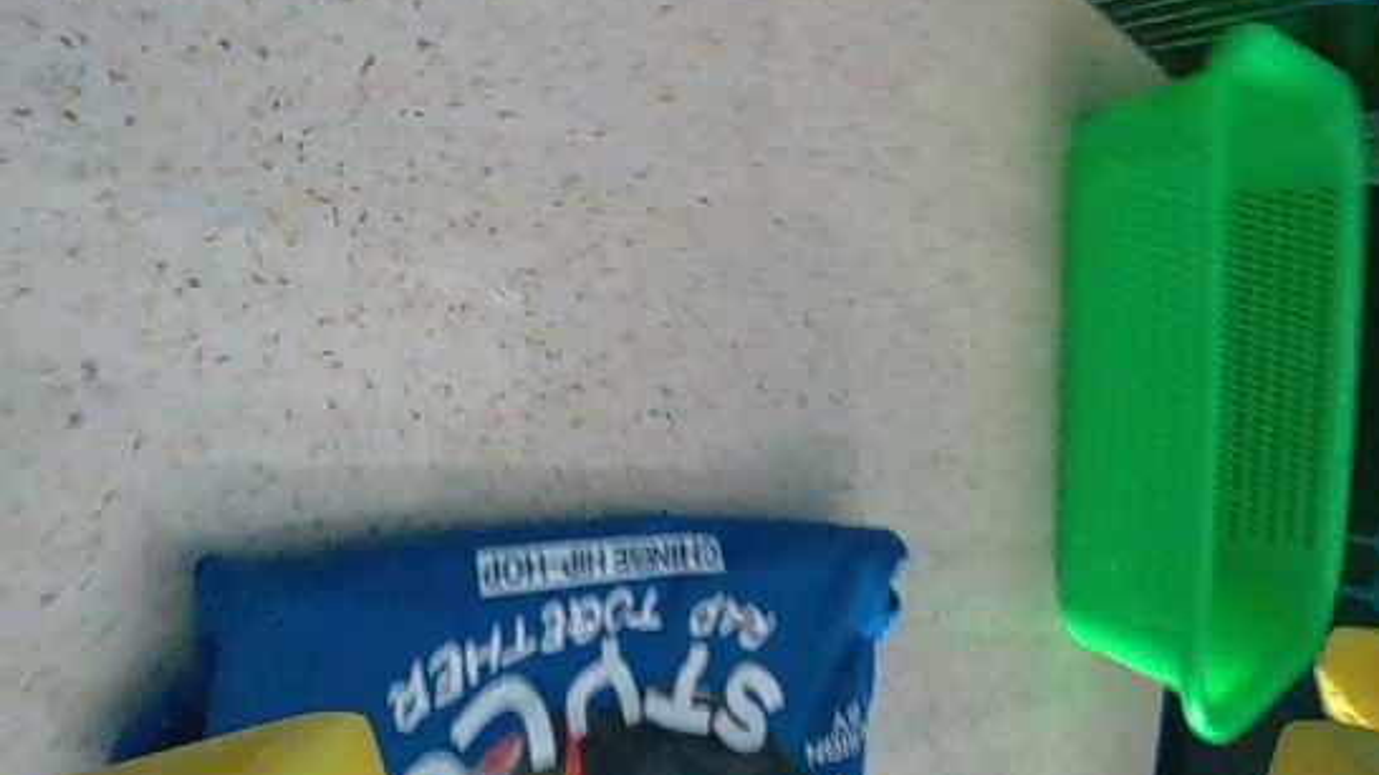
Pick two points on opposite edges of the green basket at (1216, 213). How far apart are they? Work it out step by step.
Physical span ≈ 34.4 cm
Edges: (1198, 732), (1221, 41)
Span in pixels = √((1221 − 1198)² + (732 − 41)²) = 691 px
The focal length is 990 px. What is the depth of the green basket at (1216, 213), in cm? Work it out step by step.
Depth = focal length × physical span / span in pixels = 990 × 34.4 / 691 = 49.3 cm
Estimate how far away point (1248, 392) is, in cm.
68.4
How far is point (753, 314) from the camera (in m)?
0.375
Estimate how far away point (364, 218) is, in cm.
26.4
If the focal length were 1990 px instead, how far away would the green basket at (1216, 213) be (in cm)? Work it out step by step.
Depth = focal length × physical span / span in pixels = 1990 × 34.4 / 691 = 99.1 cm
